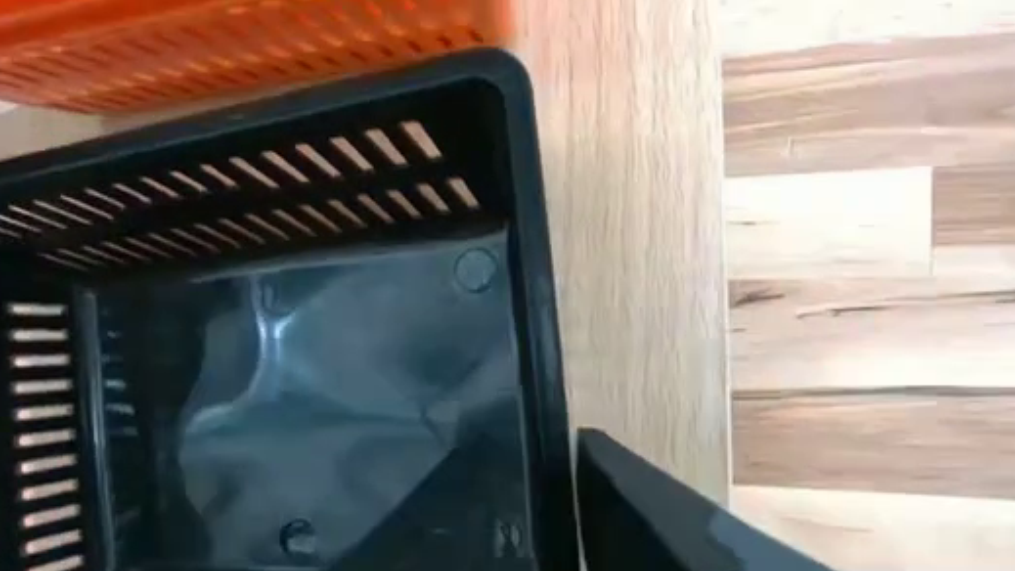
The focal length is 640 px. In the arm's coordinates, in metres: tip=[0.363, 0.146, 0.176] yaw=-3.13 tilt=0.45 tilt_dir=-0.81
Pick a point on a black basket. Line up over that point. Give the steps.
Black basket: pixel (196, 309)
Where the gripper would land: (537, 456)
Gap right in the image ≈ -0.107 m
Gap up in the image ≈ 0.026 m
Image right, in the arm's axes = (cos(yaw), sin(yaw)) = (cos(-3.13), sin(-3.13)) = (-1.000, -0.012)
Image up, in the arm's axes = (-sin(yaw), cos(yaw)) = (0.012, -1.000)
Move = gap right × image right + gap up × image up = -0.107 × (-1.000, -0.012) + 0.026 × (0.012, -1.000) = (0.107, -0.025) m
Goal = tip + move = (0.363, 0.146) + (0.107, -0.025) = (0.470, 0.121) m
Length of the move = √(0.107² + (-0.025)²) = 0.110 m
Already lined up (within 0.02 m)? 0.110 ≥ 0.02, so no
